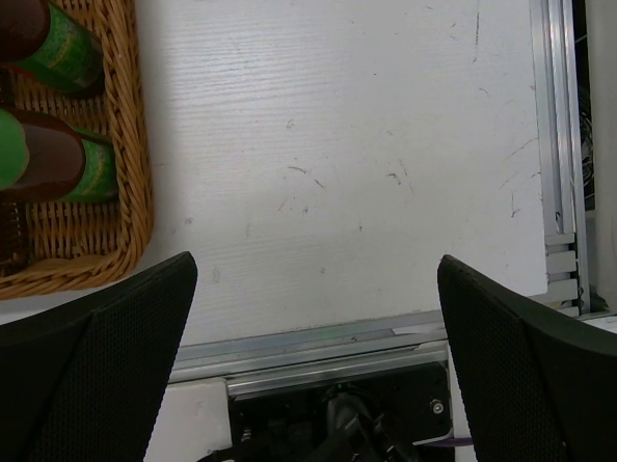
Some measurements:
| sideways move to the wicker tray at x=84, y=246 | left: 19.4 centimetres |
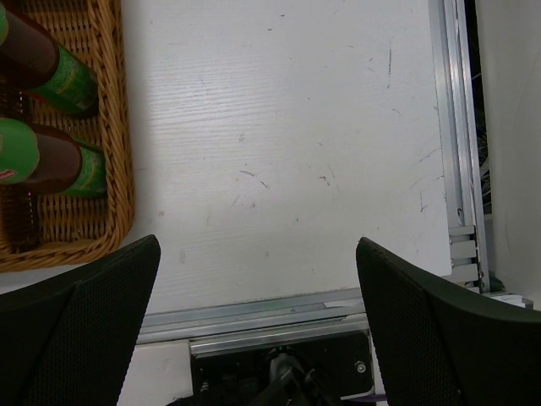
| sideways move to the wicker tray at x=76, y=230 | left: 19.5 centimetres |
